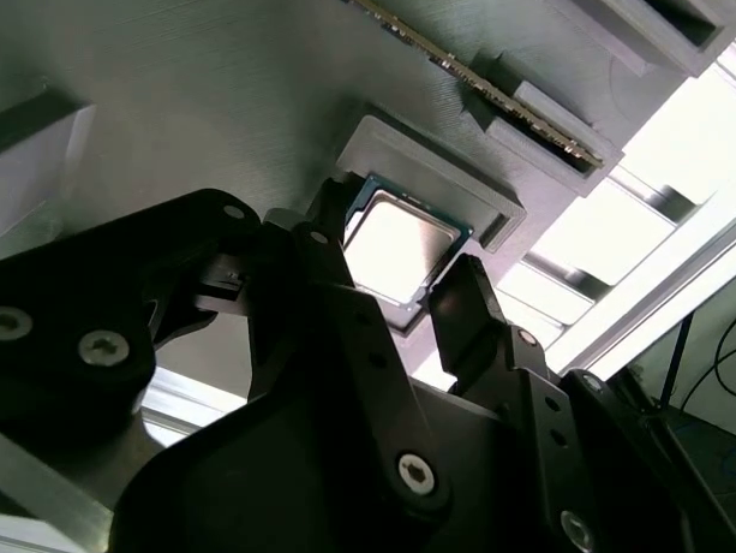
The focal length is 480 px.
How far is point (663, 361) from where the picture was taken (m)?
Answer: approximately 1.185 metres
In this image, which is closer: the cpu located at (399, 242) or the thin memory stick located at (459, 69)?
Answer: the thin memory stick
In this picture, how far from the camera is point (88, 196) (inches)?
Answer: approximately 6.0 inches
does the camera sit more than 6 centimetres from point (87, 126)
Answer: yes
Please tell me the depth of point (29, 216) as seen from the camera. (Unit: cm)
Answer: approximately 15.5 centimetres
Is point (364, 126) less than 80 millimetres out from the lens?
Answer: no
